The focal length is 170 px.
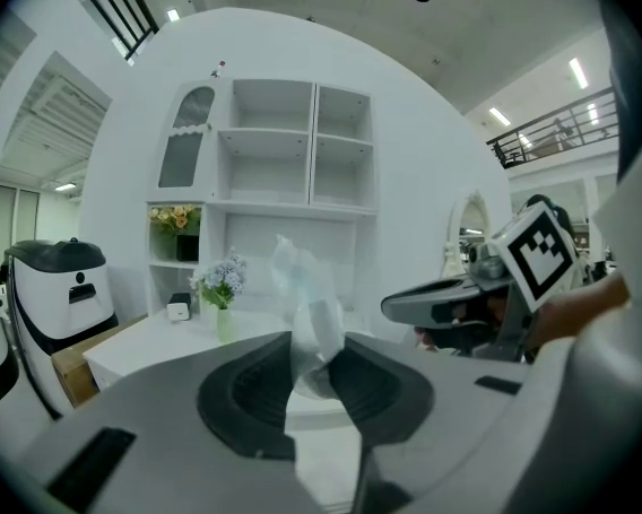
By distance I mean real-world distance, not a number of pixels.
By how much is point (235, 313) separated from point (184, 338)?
30.5cm

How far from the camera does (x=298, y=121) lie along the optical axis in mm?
791

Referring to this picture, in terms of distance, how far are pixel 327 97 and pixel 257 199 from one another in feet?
2.116

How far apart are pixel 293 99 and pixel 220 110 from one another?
1.272 feet

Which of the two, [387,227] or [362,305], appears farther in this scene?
[387,227]

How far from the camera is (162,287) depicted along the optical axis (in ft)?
2.025

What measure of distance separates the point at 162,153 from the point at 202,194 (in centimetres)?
31.4

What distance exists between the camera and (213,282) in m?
0.452

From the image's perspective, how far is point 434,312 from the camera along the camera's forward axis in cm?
14.8

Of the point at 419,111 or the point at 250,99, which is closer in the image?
the point at 250,99

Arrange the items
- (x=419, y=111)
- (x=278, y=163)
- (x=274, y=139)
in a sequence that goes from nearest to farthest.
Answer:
(x=274, y=139) < (x=278, y=163) < (x=419, y=111)

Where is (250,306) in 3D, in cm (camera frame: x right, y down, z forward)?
(-36.7, 26.6, 83.7)

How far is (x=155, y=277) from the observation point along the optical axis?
56.9cm

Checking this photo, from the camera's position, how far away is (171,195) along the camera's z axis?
1.673ft

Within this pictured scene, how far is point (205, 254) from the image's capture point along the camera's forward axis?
1.949ft

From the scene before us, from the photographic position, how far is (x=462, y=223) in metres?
1.042

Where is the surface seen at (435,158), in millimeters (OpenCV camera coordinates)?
(819, -675, 968)

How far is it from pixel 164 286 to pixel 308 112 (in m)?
1.207

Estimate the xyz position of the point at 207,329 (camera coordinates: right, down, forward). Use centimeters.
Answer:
(-45.0, 29.9, 57.9)

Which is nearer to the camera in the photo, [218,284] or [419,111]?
[218,284]

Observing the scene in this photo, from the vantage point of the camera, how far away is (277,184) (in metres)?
0.814

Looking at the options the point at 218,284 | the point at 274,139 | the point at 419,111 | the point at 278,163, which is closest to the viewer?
the point at 218,284

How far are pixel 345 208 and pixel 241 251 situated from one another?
0.565 meters
